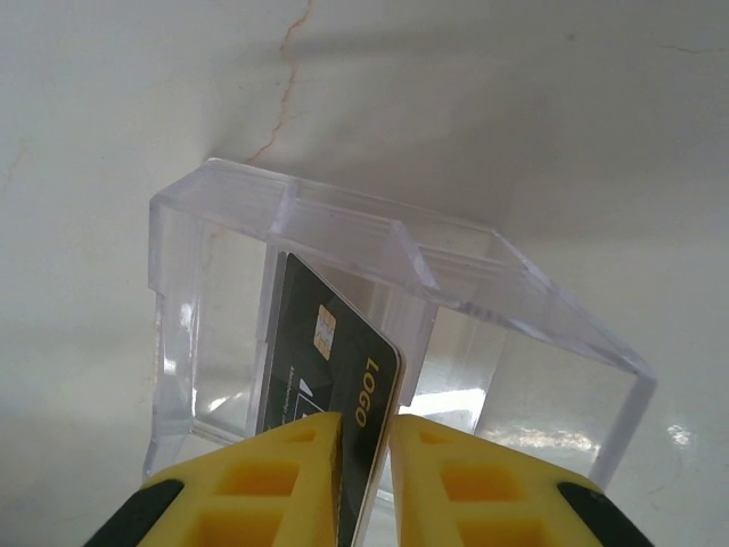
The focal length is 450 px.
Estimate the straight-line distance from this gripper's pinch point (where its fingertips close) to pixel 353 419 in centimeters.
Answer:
0.4

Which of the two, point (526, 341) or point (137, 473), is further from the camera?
point (137, 473)

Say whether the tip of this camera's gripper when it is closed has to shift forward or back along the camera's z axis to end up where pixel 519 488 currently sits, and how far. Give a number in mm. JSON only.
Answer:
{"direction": "back", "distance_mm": 30}

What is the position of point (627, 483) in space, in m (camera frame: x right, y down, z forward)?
(0.081, 0.064, 0.135)

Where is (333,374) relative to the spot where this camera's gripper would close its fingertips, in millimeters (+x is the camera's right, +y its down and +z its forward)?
(-8, -11, 8)

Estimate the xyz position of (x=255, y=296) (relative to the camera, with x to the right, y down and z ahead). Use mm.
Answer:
(-36, 8, 153)

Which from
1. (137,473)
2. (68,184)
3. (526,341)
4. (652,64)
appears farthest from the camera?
(137,473)

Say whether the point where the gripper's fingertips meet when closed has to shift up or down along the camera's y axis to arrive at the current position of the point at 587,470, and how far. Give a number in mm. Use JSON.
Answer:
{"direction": "down", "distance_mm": 27}

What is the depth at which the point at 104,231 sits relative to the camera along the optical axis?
0.16 m

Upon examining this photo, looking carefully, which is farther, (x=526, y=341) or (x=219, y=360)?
(x=219, y=360)

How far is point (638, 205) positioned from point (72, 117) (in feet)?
0.59

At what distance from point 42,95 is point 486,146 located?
0.492 feet

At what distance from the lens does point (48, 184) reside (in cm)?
16.3

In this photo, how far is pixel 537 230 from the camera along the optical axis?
0.12 m

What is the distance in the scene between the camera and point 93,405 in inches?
7.52

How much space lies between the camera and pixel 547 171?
11.7 cm

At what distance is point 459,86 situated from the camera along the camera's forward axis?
0.384 feet

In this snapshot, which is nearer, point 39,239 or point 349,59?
point 349,59

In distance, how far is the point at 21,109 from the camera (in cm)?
15.7

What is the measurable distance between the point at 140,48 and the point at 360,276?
99mm

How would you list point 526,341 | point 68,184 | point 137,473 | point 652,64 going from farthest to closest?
1. point 137,473
2. point 68,184
3. point 526,341
4. point 652,64

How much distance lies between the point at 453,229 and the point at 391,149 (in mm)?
29

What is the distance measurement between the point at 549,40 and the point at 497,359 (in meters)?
0.09

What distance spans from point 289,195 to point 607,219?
0.09m

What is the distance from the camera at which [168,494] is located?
6.0 centimetres

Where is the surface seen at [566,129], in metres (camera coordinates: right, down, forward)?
(0.052, -0.037, 0.113)

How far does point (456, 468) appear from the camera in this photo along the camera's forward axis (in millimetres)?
70
